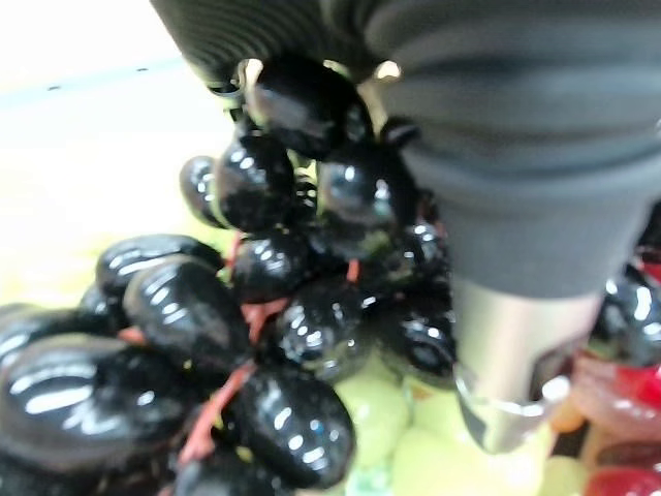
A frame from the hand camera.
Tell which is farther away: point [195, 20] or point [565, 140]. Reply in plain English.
When point [195, 20] and point [565, 140] are compared by camera distance, the farther is point [195, 20].
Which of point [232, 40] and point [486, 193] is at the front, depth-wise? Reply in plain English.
In the depth comparison of point [232, 40] and point [486, 193], the closer one is point [486, 193].
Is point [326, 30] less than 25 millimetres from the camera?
nope
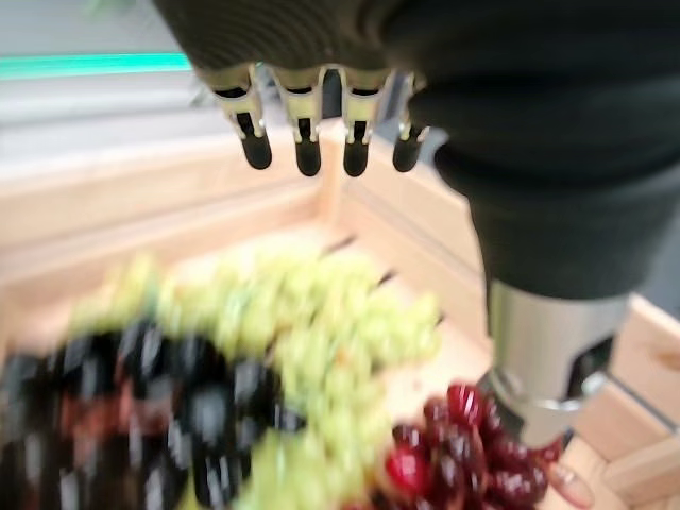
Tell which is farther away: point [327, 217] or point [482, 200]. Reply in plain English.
When point [327, 217] and point [482, 200] are compared by camera distance, the farther is point [327, 217].
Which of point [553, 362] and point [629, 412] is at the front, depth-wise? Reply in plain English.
In the depth comparison of point [553, 362] and point [629, 412], the closer one is point [553, 362].
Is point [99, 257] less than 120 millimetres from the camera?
nope
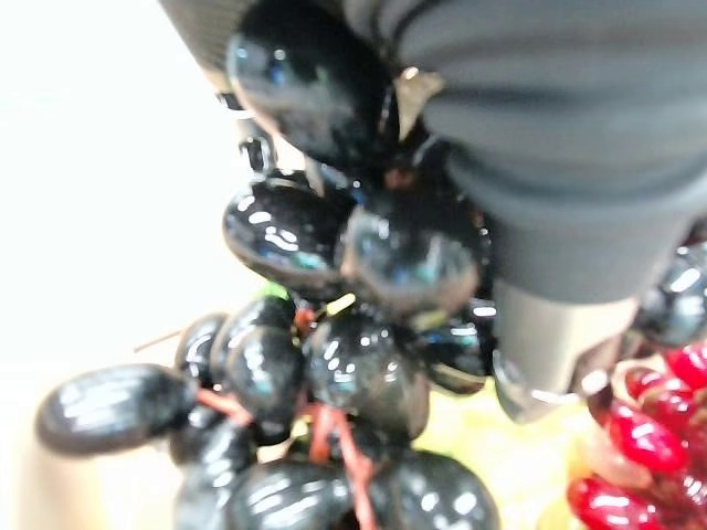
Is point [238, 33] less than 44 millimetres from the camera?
nope
